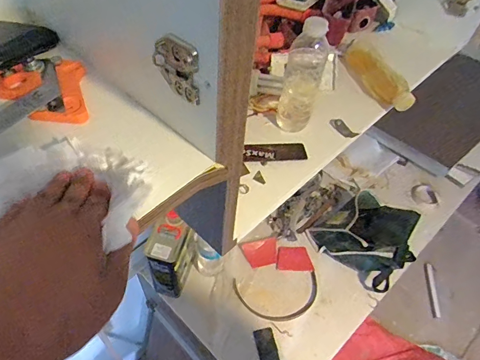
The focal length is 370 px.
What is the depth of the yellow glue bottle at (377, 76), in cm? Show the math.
Opposite edges: (345, 45), (408, 109)
Actual span ≈ 17.0 cm
Apparent span = √((408 − 345)² + (109 − 45)²) = 90 px
Distance from the camera = focal length × actual span ÷ apparent span = 370 × 17.0 ÷ 90 = 69.9 cm
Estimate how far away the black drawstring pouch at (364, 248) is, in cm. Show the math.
Opposite edges: (309, 227), (388, 289)
Actual span ≈ 30.8 cm
Apparent span = √((388 − 309)² + (289 − 227)²) = 100 px
Distance from the camera = focal length × actual span ÷ apparent span = 370 × 30.8 ÷ 100 = 114.0 cm
